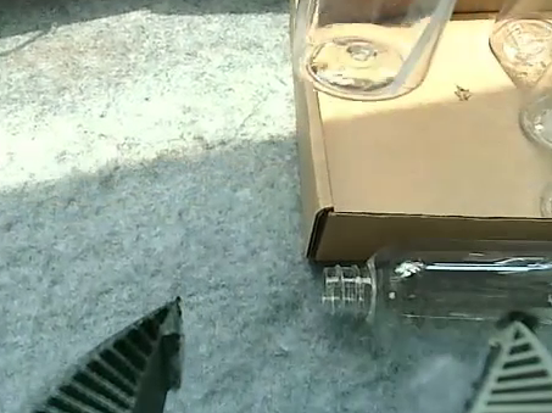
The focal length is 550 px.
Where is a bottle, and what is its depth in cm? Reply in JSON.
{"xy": [473, 280], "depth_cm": 20.1}
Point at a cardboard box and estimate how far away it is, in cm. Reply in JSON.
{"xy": [430, 163], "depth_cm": 25.4}
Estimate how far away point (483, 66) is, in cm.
27.7
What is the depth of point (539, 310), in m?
0.207
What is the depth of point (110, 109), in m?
0.286
